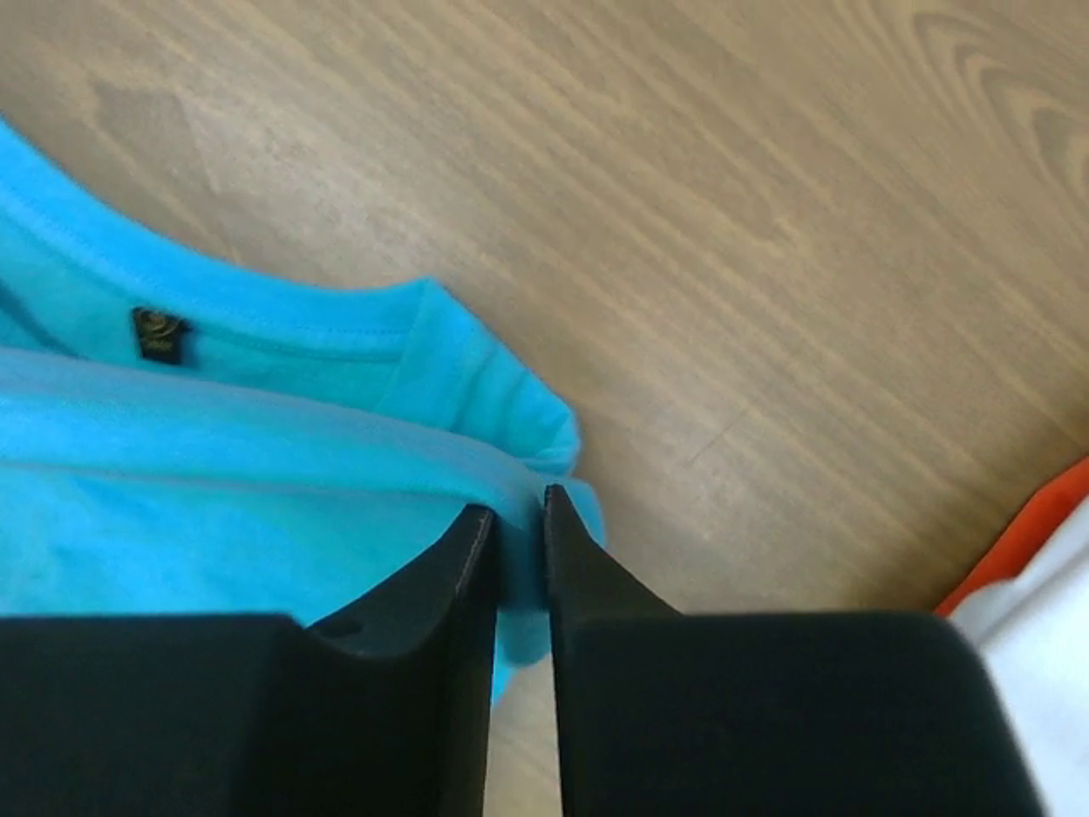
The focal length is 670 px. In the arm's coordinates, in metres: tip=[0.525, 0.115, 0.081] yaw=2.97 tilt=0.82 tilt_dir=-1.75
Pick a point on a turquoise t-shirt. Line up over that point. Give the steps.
Turquoise t-shirt: at (256, 509)
Where the gripper would land: (521, 500)
Error right in the image ≈ -0.080 m
Error up in the image ≈ -0.011 m
Image right, in the arm's axes = (cos(yaw), sin(yaw)) = (cos(2.97), sin(2.97)) = (-0.985, 0.171)
Image up, in the arm's axes = (-sin(yaw), cos(yaw)) = (-0.171, -0.985)
Move = error right × image right + error up × image up = -0.080 × (-0.985, 0.171) + (-0.011) × (-0.171, -0.985) = (0.081, -0.003) m
Goal = tip + move = (0.525, 0.115) + (0.081, -0.003) = (0.606, 0.112) m
Length of the move = √(0.081² + (-0.003)²) = 0.081 m
Already lined up (within 0.02 m)? 0.081 ≥ 0.02, so no
